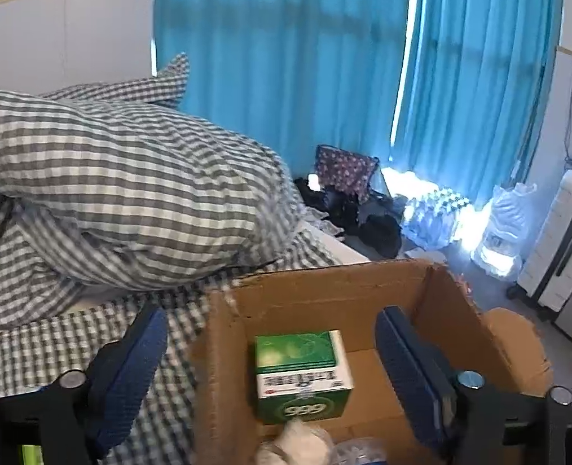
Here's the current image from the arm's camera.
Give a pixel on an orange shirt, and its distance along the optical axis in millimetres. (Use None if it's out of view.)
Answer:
None
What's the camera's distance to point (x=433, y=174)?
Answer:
2158 mm
